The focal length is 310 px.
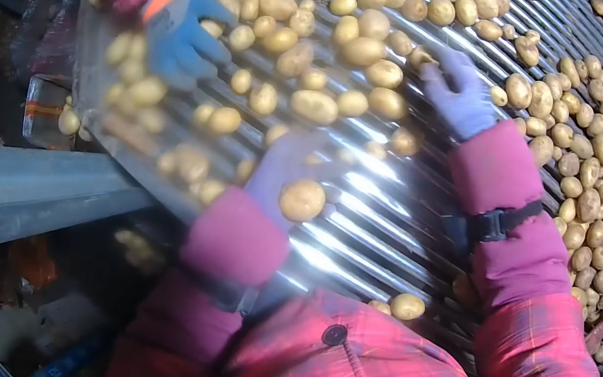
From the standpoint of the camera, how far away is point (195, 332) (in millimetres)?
269

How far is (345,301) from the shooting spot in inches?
10.08

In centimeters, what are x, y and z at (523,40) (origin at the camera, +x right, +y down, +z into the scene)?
(36.6, -23.3, 35.9)

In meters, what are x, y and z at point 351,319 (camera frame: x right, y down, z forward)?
(0.039, 0.108, 0.231)

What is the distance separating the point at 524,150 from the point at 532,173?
2.6 centimetres

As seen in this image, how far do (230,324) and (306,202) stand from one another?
0.515ft

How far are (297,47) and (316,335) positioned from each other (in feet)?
1.109

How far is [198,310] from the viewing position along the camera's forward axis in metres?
0.275

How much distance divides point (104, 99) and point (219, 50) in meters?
0.202

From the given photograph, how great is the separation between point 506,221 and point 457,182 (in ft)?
0.232

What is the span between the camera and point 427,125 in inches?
15.68

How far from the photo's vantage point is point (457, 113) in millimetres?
278

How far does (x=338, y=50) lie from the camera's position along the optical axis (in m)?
0.385

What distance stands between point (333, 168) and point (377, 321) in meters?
0.225

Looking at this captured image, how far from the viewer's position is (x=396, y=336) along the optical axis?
211mm

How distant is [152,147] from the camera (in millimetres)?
392

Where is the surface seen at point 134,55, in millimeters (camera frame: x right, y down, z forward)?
(-269, -200, 396)

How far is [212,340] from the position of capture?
0.278 metres
